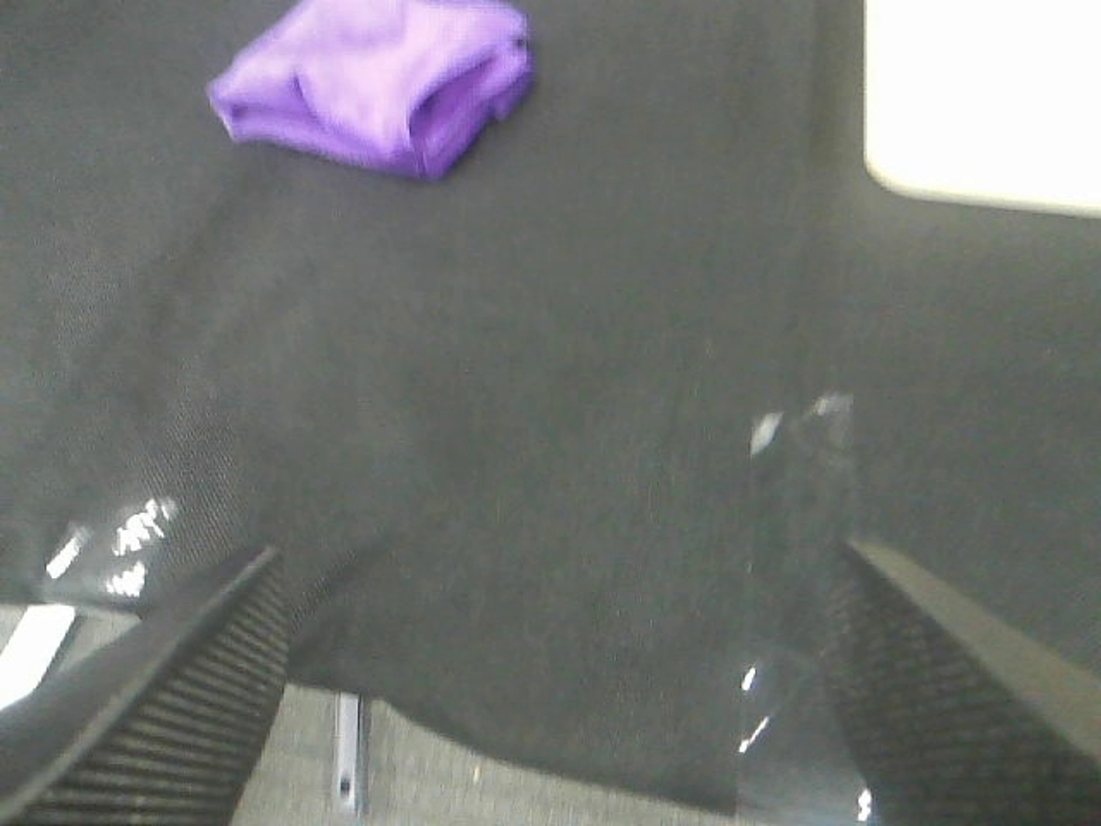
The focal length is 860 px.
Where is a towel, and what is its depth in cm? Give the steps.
Location: (381, 78)
Endpoints: (209, 90), (527, 90)
Size in pixels = 527 − 209 = 318 px
Physical size ≈ 19.5 cm
Depth = focal length × physical size ÷ size in pixels = 860 × 19.5 ÷ 318 = 52.7 cm
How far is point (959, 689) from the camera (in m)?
0.087
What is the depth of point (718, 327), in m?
0.439
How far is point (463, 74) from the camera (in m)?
0.522
